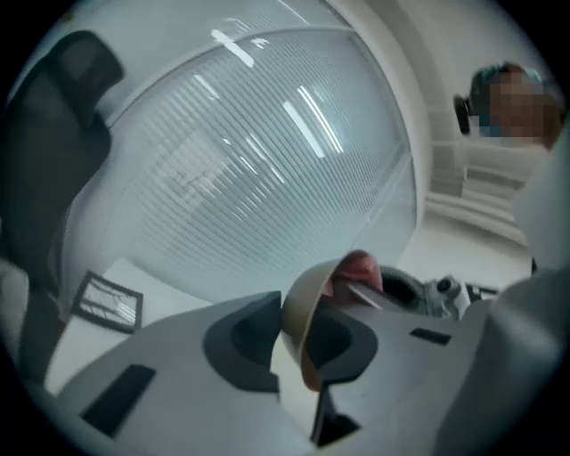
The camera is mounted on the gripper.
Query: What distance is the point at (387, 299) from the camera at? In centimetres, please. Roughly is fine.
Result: about 9 cm
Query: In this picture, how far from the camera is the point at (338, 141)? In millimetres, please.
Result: about 475 mm
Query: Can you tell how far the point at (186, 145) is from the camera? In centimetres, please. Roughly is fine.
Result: about 28 cm
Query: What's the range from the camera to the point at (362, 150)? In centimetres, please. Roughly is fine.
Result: about 54 cm
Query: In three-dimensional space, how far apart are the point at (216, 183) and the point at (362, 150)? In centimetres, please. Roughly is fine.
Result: about 65 cm
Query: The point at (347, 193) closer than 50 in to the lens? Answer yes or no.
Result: yes
